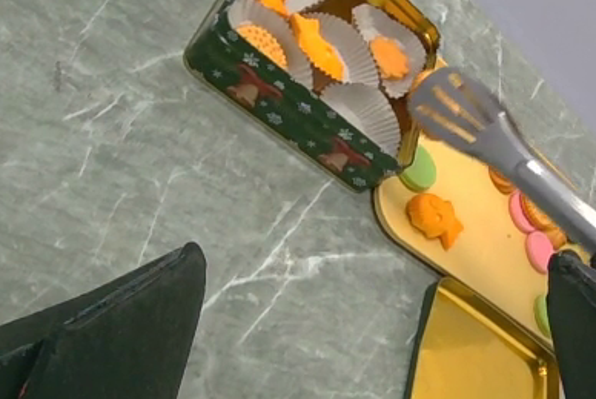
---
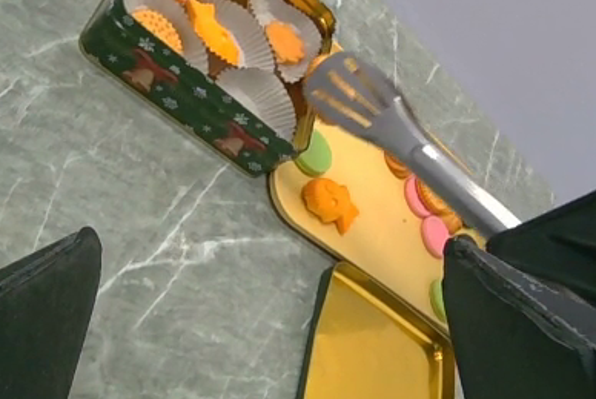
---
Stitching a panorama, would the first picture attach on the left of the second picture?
yes
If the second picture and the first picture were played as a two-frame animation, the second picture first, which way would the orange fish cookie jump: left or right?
right
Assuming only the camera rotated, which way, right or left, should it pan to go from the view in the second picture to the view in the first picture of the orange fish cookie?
left
